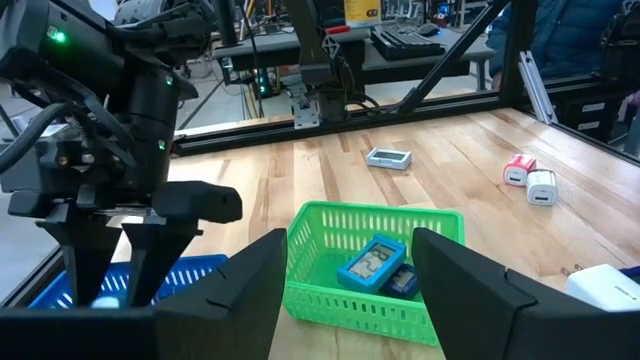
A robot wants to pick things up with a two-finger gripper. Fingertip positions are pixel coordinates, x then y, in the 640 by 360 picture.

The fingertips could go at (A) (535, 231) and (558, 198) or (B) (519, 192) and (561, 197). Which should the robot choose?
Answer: B

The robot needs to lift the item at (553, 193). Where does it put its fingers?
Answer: [[514, 189], [562, 193]]

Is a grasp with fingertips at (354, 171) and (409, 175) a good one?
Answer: No

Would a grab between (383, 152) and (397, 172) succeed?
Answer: Yes

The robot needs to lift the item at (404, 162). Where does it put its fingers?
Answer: [[363, 160], [415, 163]]

